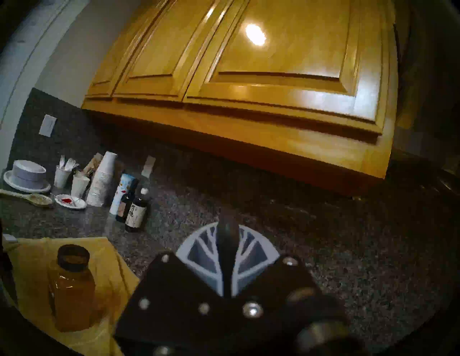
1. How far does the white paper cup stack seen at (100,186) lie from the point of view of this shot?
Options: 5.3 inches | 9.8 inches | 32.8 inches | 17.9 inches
32.8 inches
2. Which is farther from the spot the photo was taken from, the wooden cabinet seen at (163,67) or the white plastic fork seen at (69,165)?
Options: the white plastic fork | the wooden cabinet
the white plastic fork
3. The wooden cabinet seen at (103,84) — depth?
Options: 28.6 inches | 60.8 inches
28.6 inches
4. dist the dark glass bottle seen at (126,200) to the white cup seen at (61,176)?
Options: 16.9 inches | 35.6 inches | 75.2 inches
16.9 inches
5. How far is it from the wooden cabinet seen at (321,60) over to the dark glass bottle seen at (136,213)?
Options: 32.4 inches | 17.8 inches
32.4 inches
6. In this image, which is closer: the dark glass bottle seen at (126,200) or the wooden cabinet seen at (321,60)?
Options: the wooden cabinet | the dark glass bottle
the wooden cabinet
